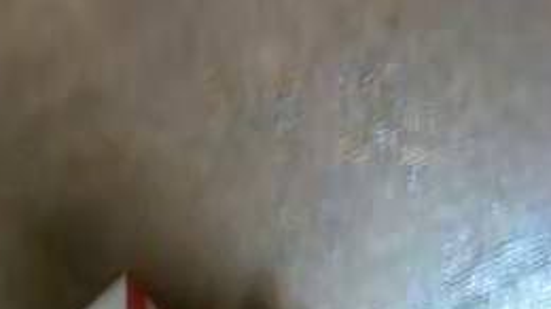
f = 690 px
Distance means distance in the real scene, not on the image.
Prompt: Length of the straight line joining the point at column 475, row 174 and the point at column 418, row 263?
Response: 0.017 m

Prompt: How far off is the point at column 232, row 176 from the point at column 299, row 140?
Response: 0.012 m

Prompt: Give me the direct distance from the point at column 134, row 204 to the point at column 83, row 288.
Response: 0.016 m

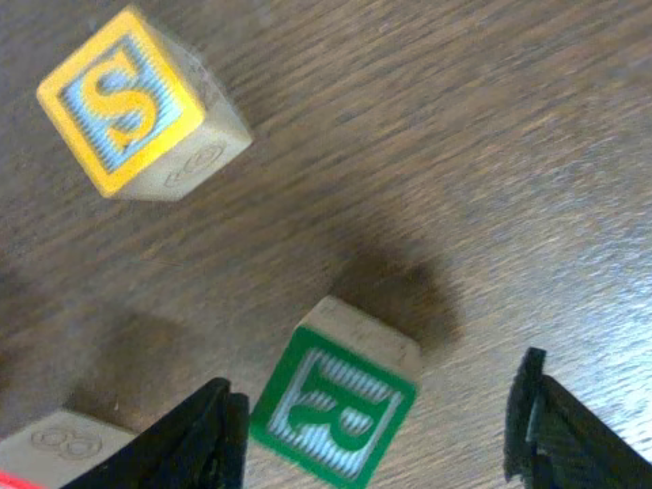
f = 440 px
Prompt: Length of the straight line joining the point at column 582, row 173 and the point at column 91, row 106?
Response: 0.122 m

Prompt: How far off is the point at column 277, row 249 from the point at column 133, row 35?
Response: 0.064 m

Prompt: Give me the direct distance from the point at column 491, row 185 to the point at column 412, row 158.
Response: 0.023 m

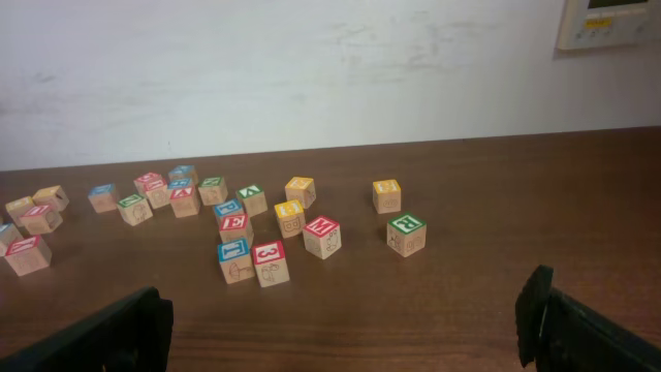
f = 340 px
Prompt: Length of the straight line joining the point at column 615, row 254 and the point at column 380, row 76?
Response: 0.394 m

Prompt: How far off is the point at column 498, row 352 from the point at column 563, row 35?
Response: 0.497 m

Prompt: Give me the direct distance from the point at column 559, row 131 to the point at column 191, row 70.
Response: 0.659 m

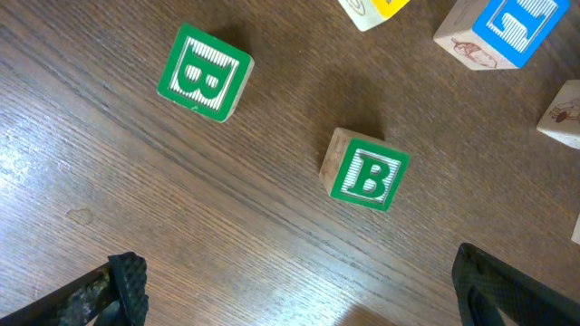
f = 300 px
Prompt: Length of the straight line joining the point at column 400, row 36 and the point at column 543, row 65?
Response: 0.083 m

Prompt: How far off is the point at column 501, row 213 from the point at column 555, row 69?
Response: 0.086 m

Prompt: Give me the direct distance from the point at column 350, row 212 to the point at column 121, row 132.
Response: 0.133 m

